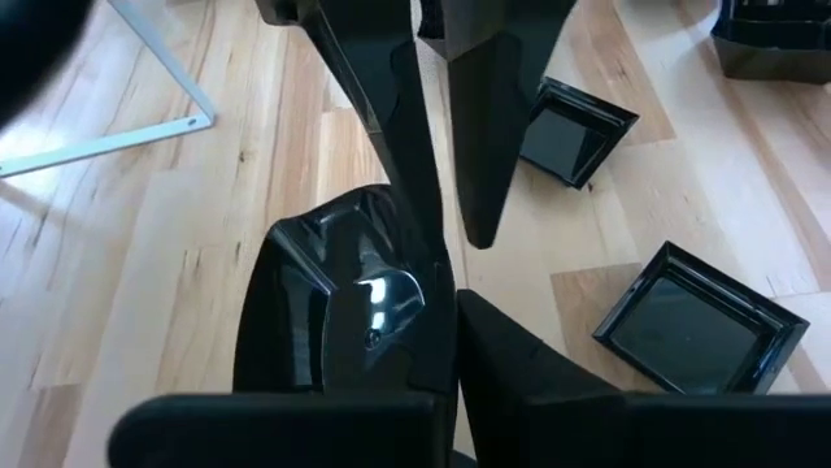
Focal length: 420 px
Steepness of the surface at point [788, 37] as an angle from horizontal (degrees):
44
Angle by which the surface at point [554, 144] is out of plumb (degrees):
89
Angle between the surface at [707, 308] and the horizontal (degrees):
3
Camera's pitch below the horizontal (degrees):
60
